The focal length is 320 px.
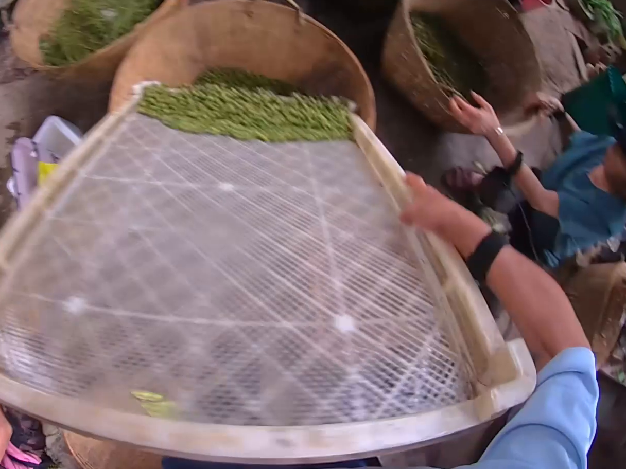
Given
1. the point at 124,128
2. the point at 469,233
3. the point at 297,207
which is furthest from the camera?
the point at 124,128

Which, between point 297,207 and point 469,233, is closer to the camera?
point 469,233

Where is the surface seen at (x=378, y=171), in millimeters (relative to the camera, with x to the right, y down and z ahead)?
(119, -110, 550)

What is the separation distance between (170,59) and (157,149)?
37.5cm

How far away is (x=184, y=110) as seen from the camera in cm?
64.1

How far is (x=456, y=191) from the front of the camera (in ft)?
4.055

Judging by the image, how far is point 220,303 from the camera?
1.021 feet

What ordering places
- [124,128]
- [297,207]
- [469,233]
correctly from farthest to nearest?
1. [124,128]
2. [297,207]
3. [469,233]

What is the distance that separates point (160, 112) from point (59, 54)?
1.453 feet

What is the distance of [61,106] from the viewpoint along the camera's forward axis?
0.836 metres

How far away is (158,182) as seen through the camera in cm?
46.5

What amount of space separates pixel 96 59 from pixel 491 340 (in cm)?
88.6

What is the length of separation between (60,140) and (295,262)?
2.689 feet

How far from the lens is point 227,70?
0.891m

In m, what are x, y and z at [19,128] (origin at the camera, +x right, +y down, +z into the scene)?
(-1.108, -0.409, 0.770)

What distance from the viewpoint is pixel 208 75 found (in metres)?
0.850

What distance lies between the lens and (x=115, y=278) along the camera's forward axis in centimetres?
30.6

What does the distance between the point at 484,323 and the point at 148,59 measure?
2.833 ft

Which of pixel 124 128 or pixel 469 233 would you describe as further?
pixel 124 128

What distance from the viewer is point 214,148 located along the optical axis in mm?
577

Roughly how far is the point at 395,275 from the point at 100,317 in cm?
33.3

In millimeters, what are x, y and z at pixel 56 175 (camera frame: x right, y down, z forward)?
(-395, -90, 368)
